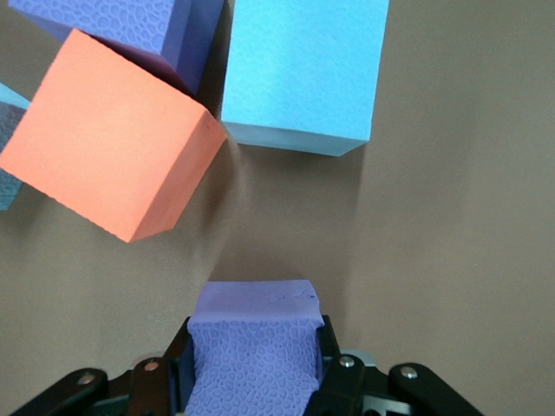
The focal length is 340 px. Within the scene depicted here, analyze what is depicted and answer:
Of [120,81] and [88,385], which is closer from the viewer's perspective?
[88,385]

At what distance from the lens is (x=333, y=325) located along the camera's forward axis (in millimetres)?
196

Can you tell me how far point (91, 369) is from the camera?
10.9cm

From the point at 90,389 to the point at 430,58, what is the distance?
0.714 ft

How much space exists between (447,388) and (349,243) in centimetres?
10.0

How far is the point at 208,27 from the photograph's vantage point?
172mm

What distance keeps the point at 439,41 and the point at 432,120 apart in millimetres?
45

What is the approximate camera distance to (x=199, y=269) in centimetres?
19.2

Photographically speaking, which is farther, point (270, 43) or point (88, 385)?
point (270, 43)

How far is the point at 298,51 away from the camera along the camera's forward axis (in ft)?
0.42

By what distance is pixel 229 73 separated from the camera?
12.8 centimetres

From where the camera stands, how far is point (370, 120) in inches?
5.10

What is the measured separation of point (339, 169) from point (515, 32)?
0.13 m

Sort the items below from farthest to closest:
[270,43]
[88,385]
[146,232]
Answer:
[146,232]
[270,43]
[88,385]

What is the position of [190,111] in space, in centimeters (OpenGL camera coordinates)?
(-3.5, 3.8, -13.0)

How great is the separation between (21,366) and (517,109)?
0.32 m

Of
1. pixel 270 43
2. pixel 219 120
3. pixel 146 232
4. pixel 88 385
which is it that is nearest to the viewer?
pixel 88 385

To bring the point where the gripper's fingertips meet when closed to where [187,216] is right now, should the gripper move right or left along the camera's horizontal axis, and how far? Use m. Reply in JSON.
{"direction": "left", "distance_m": 0.041}

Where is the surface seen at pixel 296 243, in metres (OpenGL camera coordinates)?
(0.009, -0.020, -0.192)

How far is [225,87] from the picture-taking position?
0.421ft

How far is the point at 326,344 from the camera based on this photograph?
129 mm

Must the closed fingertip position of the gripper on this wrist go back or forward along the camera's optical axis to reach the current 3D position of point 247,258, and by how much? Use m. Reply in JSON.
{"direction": "forward", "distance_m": 0.028}

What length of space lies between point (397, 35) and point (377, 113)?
0.04 m

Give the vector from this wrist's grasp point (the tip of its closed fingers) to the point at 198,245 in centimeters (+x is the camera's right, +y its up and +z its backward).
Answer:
(-3.5, 3.9, -2.7)

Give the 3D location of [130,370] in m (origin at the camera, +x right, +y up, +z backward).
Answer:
(-0.052, -0.056, -0.116)

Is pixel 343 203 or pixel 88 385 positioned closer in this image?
pixel 88 385

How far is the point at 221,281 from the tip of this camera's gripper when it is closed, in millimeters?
41
